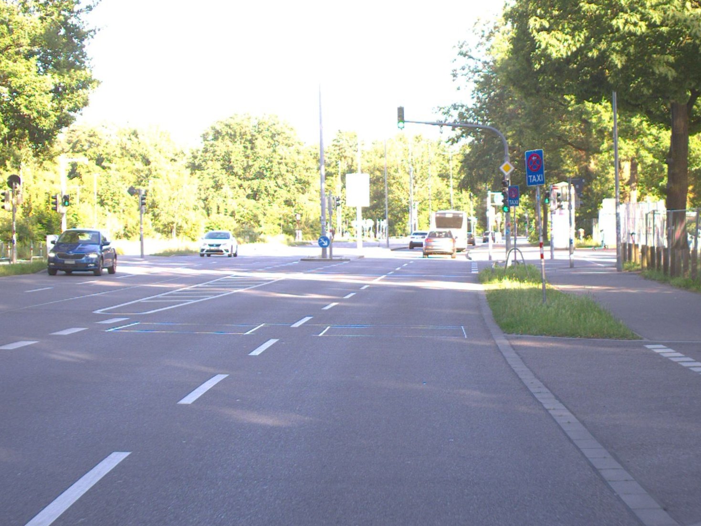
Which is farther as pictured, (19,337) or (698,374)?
(19,337)

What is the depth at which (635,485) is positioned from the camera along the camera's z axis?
10.0m

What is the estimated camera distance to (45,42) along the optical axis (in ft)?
189

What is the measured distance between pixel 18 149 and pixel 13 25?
8.66 metres

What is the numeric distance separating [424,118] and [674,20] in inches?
856

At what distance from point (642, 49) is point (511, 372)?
24.4 m

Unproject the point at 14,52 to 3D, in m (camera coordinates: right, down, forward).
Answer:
(-11.60, -7.22, 56.43)

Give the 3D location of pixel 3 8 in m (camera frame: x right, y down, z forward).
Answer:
(-11.41, -8.28, 53.68)

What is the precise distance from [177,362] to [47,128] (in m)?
47.5

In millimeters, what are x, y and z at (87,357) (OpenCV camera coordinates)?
(-3054, 1083, 18967)

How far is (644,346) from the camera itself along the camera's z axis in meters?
21.6

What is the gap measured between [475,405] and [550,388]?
1701mm

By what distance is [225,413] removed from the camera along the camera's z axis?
13598 mm

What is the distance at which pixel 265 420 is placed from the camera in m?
13.2

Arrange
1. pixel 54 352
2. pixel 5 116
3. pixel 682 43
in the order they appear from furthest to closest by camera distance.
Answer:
pixel 5 116 → pixel 682 43 → pixel 54 352

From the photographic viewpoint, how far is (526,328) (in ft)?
83.8

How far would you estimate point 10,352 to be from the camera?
1979cm

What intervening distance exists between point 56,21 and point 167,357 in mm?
38124

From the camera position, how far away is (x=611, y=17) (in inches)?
1634

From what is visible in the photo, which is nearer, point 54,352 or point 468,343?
point 54,352

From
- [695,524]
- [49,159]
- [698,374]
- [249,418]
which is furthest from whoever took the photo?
[49,159]

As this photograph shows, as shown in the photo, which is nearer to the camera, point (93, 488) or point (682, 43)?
point (93, 488)

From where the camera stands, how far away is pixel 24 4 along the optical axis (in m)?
53.9
